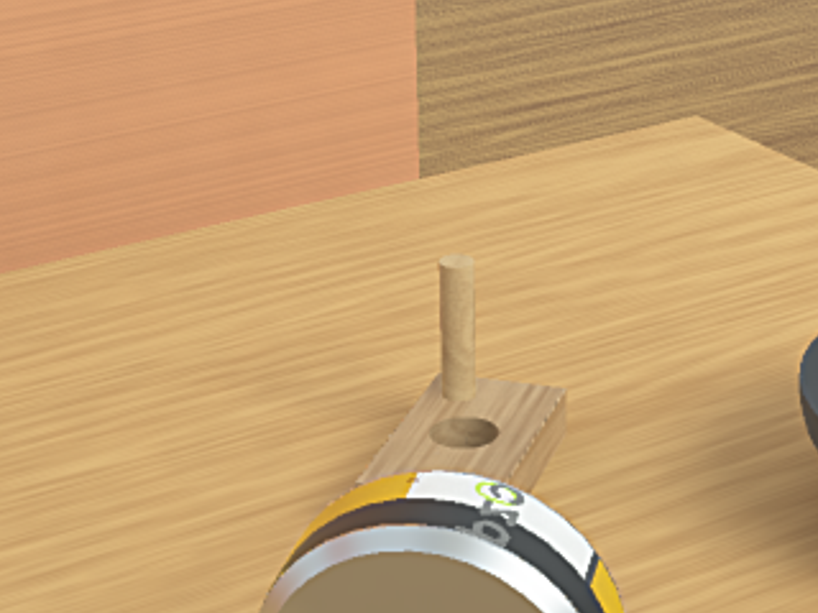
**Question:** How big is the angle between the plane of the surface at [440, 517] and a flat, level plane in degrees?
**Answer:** 3°

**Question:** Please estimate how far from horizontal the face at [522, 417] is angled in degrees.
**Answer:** 0°

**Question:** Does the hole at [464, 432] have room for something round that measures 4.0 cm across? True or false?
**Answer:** false

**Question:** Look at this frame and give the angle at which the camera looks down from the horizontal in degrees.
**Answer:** 24°

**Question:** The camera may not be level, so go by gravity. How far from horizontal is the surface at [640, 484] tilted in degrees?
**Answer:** 0°

